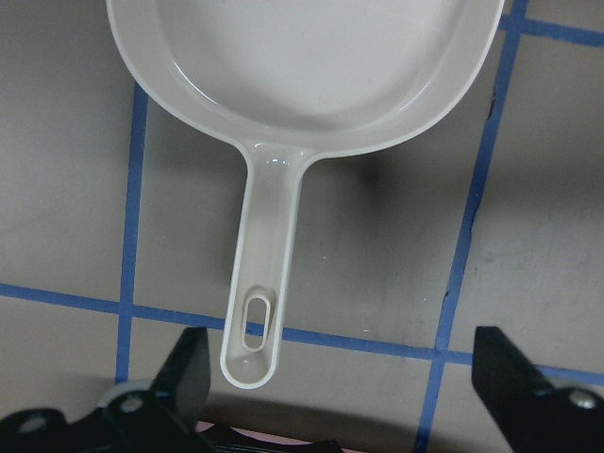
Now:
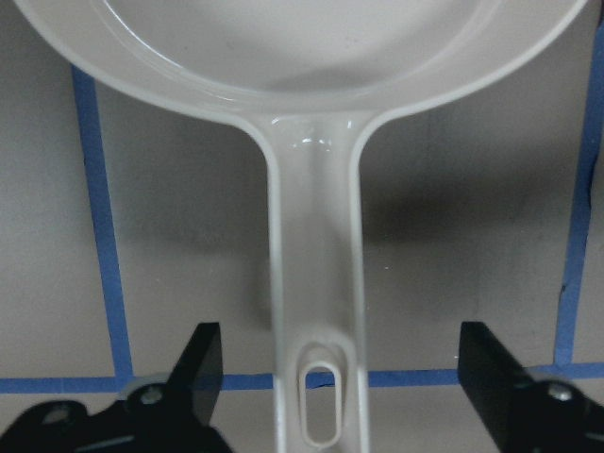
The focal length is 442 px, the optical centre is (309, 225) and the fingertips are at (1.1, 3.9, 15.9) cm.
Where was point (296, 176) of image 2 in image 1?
[264, 181]
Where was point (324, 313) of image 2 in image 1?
[269, 268]
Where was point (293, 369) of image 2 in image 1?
[242, 298]
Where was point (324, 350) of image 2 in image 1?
[263, 290]
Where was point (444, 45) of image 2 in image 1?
[382, 115]
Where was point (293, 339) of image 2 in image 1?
[245, 281]
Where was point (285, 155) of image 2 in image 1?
[260, 167]
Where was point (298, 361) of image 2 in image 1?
[246, 294]
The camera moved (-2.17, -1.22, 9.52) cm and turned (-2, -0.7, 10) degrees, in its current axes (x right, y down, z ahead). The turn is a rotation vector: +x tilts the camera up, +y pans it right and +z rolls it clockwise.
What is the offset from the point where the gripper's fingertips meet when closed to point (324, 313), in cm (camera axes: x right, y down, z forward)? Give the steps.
Same point in image 1: (269, 268)
Lens distortion: small
With the camera's turn undone = (269, 268) rotated by (2, 0.7, -10) degrees = (281, 258)
Disparity in y = 258 - 313 = -55 px
Pixels from centre = 258 - 225 = 33 px
Depth = (focal length * move down - pixels from centre * move ahead) / disparity = (442 * (-1.22) - 33 * 9.52) / (-55) = (-539.24 - 314.16) / (-55) = -853.4 / (-55) = 15.5 cm
Right of the camera = (x - centre x) * depth / focal length = (324 - 309) * 15.5 / 442 = 0.5 cm
Down from the camera = (y - centre y) * depth / focal length = (313 - 225) * 15.5 / 442 = 3.1 cm
Offset = (right, down, depth) - fingertips = (0.5, 3.1, 15.5) - (1.1, 3.9, 15.9) = (-0.6, -0.8, -0.4) cm
Between the fingers? yes
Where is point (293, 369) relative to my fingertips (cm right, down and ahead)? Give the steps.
Same point in image 1: (242, 298)
Lens distortion: small
With the camera's turn undone = (242, 298) rotated by (2, 0.7, -10) degrees = (260, 292)
Disparity in y = 292 - 369 = -77 px
Pixels from centre = 292 - 225 = 67 px
Depth = (focal length * move down - pixels from centre * move ahead) / disparity = (442 * (-1.22) - 67 * 9.52) / (-77) = (-539.24 - 637.84) / (-77) = -1177.08 / (-77) = 15.3 cm
Right of the camera = (x - centre x) * depth / focal length = (293 - 309) * 15.3 / 442 = -0.6 cm
Down from the camera = (y - centre y) * depth / focal length = (369 - 225) * 15.3 / 442 = 5.0 cm
Offset = (right, down, depth) - fingertips = (-0.6, 5.0, 15.3) - (1.1, 3.9, 15.9) = (-1.7, 1.1, -0.6) cm
Between the fingers? yes
